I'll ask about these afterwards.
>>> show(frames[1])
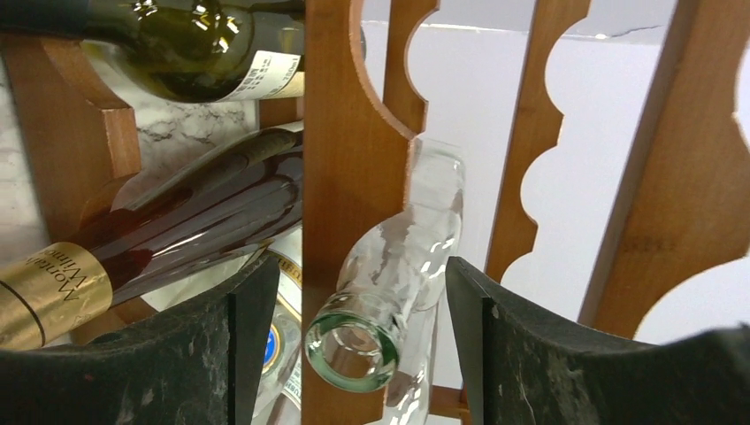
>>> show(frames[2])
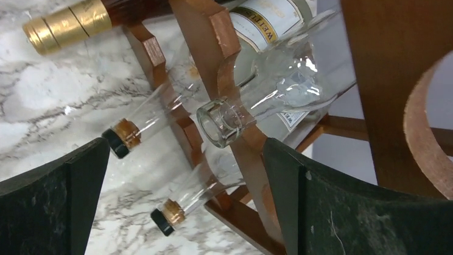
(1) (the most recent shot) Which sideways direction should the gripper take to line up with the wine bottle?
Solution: left
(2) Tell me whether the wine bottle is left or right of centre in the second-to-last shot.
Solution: left
